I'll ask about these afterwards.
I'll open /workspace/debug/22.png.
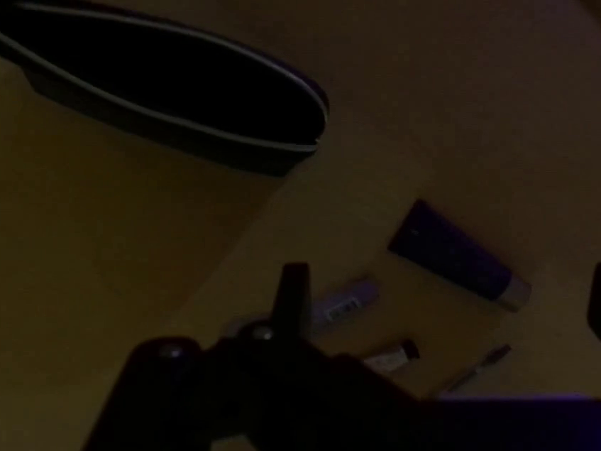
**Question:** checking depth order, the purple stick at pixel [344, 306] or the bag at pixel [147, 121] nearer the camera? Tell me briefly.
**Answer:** The nearer one is the bag.

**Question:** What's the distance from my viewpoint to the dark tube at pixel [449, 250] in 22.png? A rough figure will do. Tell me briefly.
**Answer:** The camera is 16 inches from the dark tube at pixel [449, 250] in 22.png.

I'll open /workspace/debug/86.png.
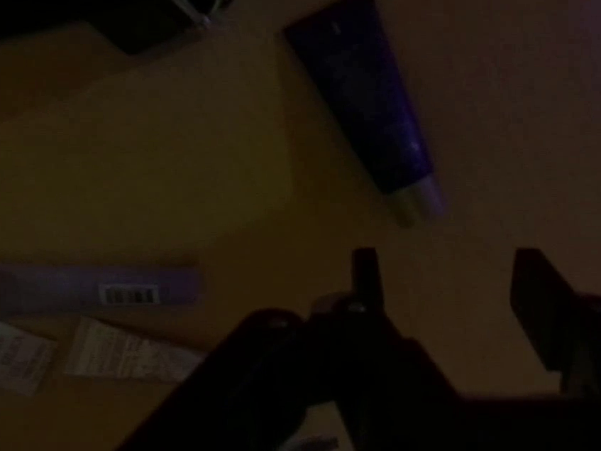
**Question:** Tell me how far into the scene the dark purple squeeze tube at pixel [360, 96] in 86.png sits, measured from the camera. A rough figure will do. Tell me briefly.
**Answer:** It's roughly 10 inches from the lens.

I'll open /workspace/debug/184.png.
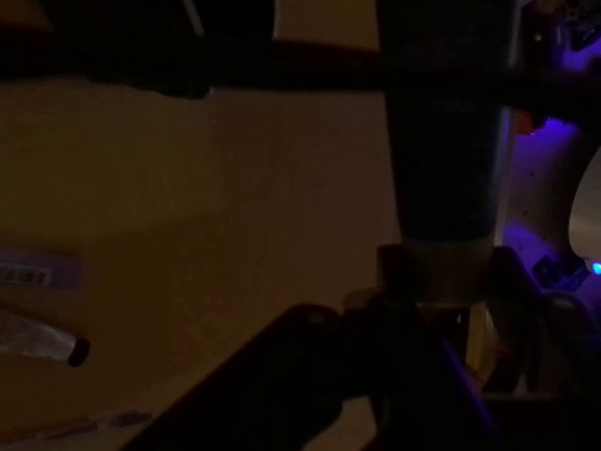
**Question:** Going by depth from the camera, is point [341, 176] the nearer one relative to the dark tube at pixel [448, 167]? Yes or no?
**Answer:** no

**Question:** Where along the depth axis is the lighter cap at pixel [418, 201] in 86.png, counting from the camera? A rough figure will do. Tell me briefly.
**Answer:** Around 11 inches.

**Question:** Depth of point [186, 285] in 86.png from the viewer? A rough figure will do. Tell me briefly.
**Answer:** Around 11 inches.

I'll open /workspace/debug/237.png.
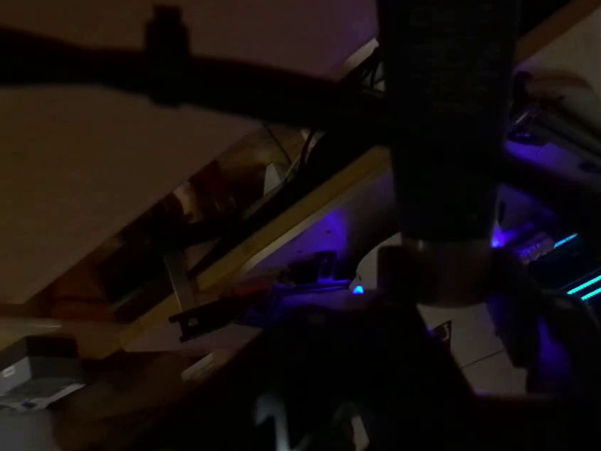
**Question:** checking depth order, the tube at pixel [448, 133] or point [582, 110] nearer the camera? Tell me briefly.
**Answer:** The tube at pixel [448, 133] is the nearer one.

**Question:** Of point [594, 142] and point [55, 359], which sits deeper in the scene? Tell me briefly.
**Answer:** Point [55, 359], by depth.

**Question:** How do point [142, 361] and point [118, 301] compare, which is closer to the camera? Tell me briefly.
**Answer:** Looks like point [118, 301].

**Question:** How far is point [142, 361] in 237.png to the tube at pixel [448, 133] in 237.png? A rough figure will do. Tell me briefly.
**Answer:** Around 89 inches, point to point.

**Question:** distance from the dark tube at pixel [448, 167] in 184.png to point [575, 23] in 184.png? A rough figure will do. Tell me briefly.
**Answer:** About 14 inches apart.

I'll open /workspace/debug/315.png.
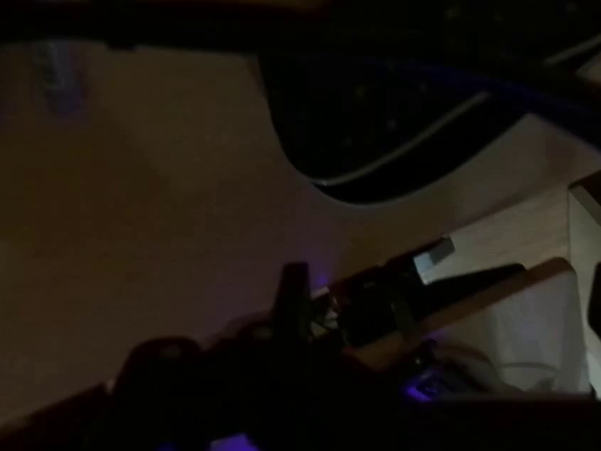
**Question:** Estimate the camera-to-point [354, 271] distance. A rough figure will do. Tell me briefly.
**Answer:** 20 inches or so.

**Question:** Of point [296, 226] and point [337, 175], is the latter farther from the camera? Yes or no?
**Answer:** no

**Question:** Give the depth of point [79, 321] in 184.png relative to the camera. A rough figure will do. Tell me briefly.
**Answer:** It's roughly 14 inches from the lens.

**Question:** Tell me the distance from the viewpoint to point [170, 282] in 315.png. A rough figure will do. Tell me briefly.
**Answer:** The camera is 18 inches from point [170, 282] in 315.png.

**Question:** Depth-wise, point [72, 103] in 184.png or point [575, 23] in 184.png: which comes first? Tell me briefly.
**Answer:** Should be point [72, 103] in 184.png.

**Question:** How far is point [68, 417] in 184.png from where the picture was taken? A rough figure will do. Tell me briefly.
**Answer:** It's about 14 inches away.

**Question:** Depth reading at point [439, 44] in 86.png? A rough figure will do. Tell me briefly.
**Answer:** 11 inches or so.

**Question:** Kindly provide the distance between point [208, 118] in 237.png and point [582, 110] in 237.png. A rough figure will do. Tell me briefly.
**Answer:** Around 14 inches, point to point.

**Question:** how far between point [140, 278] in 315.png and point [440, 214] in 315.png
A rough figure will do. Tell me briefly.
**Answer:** That's roughly 11 inches.

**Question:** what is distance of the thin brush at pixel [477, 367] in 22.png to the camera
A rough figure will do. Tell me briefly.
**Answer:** 17 inches or so.

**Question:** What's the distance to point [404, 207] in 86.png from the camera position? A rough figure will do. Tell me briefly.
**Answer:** Close to 11 inches.

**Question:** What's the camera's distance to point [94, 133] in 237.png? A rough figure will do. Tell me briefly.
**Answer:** 15 inches, roughly.

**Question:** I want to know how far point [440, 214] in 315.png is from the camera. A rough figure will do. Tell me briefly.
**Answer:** Approximately 19 inches.

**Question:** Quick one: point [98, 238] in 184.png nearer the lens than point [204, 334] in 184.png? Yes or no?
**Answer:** yes

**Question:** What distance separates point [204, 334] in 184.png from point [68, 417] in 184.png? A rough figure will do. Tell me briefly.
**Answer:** I get 4 inches.

